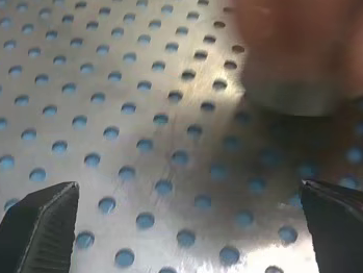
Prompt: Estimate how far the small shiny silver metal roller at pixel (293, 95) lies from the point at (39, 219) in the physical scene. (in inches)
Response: 4.8in

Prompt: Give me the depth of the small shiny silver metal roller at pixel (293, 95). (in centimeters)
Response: 16.8cm

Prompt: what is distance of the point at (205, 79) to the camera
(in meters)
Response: 0.196m

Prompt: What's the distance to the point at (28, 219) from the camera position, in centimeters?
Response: 7.4cm

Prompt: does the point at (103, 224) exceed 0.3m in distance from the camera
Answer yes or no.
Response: no

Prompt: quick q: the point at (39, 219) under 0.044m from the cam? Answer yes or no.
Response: no

